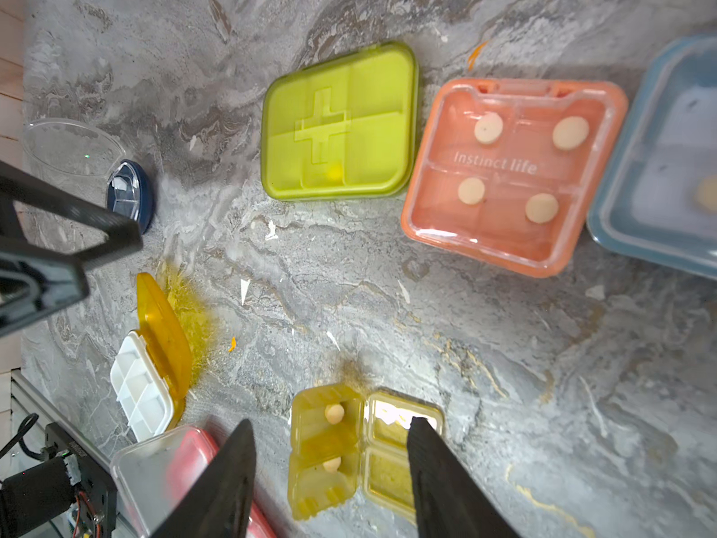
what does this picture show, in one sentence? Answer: it shows a gripper's view of colorful plastic pill cases scattered on a grey marble-look surface.
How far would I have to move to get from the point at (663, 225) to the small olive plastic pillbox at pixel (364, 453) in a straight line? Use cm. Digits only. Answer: 16.9
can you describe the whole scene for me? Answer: several colorful plastic pillboxes are spread over a grey marbled surface, some closed and some open, with round pale tablets in a few of them. dark gripper parts come in from the left and bottom edges, and there's some equipment with wires in the lower left corner.
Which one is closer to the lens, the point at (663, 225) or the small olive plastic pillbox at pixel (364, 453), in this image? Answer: point at (663, 225)
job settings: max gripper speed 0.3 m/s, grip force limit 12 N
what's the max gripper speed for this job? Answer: 0.3 m/s
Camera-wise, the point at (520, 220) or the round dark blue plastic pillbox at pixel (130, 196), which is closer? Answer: point at (520, 220)
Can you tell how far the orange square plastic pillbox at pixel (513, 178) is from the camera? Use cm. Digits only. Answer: 12.9
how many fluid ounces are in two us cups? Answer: two us cups is 16 us fluid ounces.
